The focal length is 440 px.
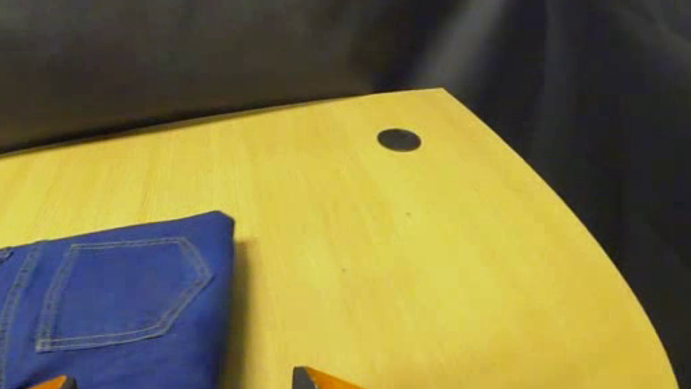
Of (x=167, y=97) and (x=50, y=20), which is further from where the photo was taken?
(x=167, y=97)

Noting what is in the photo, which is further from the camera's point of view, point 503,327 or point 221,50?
point 221,50

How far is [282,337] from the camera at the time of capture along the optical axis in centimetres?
31.1

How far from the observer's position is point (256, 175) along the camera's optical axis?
1.594 ft

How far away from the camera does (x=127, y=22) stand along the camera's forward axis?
0.468 metres

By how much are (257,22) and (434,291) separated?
1.412ft

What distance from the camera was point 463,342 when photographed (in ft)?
1.020

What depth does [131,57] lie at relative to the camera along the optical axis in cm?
50.1

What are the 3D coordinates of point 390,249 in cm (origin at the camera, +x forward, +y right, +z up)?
(39.3, 4.3, -5.5)

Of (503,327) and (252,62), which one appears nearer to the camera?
(503,327)

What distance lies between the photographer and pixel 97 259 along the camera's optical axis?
0.956 ft

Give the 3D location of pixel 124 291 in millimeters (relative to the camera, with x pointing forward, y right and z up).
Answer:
(264, -150, -79)

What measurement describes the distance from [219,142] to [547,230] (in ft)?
1.380

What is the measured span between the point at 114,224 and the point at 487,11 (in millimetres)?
669

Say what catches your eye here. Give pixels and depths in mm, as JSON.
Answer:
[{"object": "yellow wooden table", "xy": [461, 286], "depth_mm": 358}]

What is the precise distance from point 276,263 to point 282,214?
0.235 ft

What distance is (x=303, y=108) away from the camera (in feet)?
2.042

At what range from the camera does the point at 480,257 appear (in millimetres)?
385
